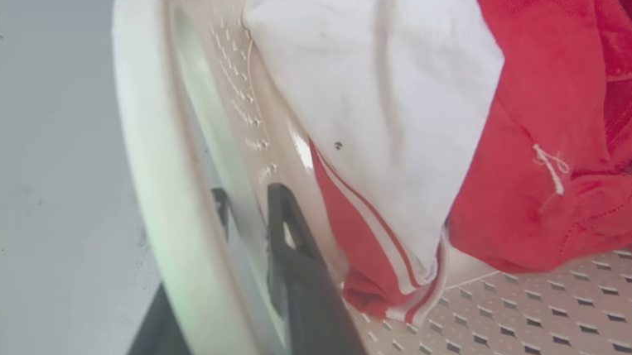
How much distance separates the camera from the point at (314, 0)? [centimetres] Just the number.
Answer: 21.6
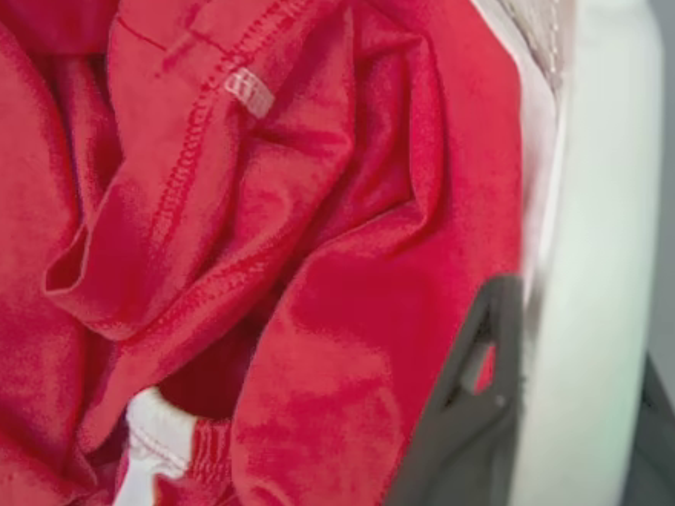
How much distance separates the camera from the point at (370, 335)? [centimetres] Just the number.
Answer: 20.6
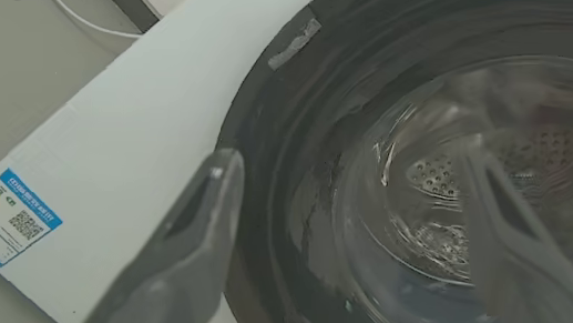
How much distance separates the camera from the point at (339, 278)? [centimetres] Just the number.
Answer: 50.6
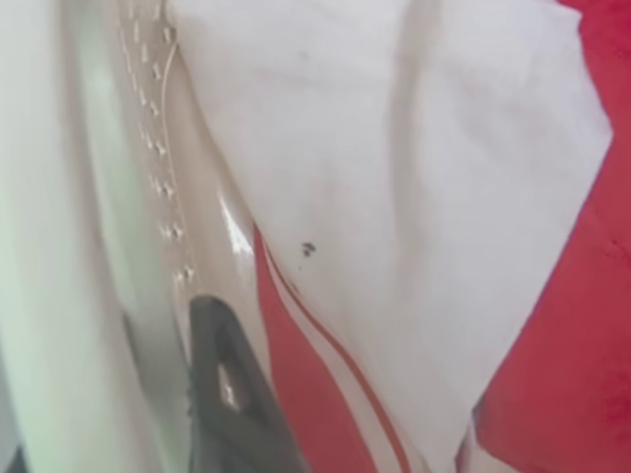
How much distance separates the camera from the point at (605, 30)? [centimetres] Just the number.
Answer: 20.8
